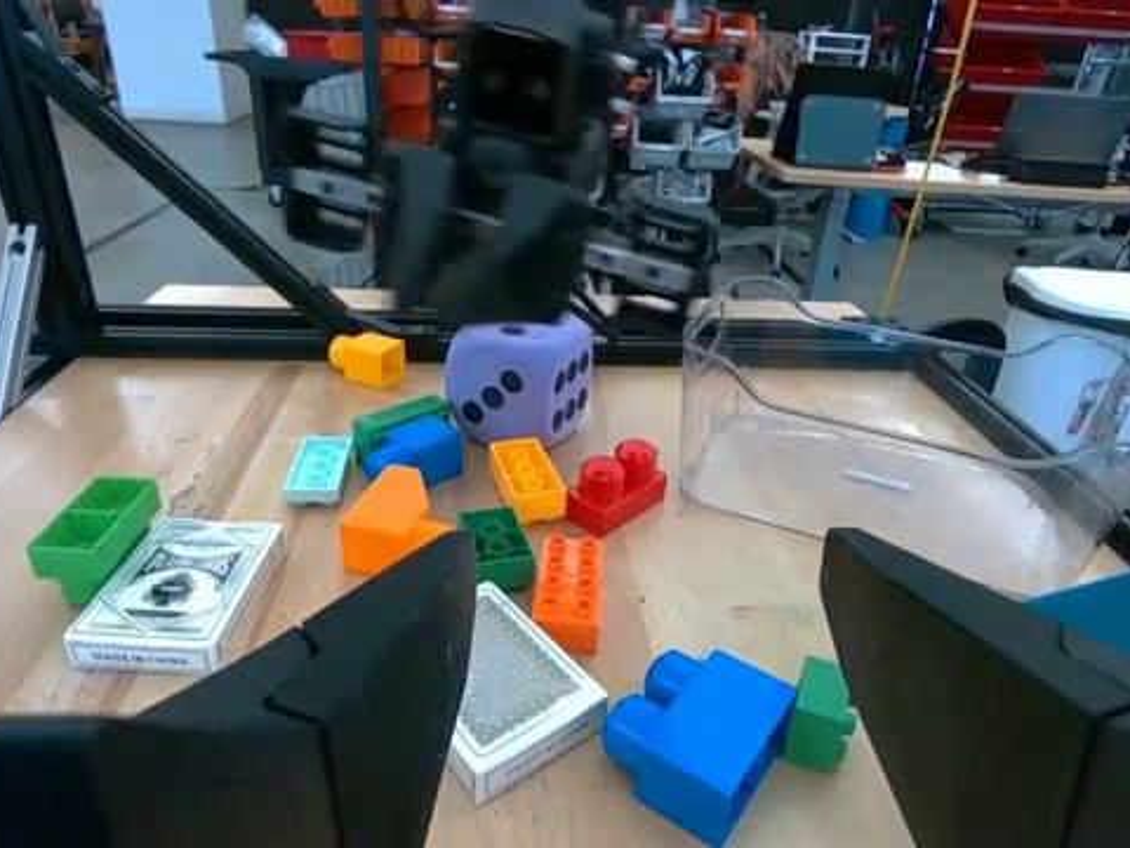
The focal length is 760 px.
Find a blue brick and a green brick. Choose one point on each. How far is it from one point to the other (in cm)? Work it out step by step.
Blue brick: pixel (693, 733), depth ~ 28.9 cm
Green brick: pixel (504, 554), depth ~ 39.3 cm
Gap in the image plane ~ 9.5 cm
Depth gap = 39.3 - 28.9 = 10.4 cm
Straight-line distance = sqrt(gap in the image plane**2 + depth gap**2) = sqrt(9.5**2 + 10.4**2) = 14.1 cm
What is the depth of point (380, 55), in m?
2.28
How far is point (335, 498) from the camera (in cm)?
45.5
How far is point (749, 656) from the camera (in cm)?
36.9
